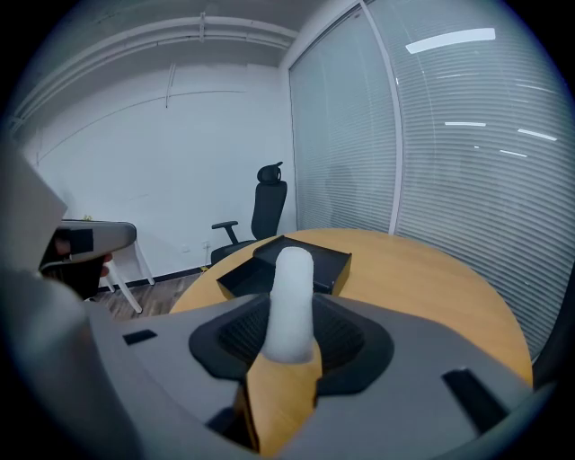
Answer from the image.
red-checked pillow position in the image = Not in this picture.
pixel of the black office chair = (x=265, y=211)
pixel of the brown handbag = Not in view.
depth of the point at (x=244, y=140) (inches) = 50
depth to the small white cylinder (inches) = 4
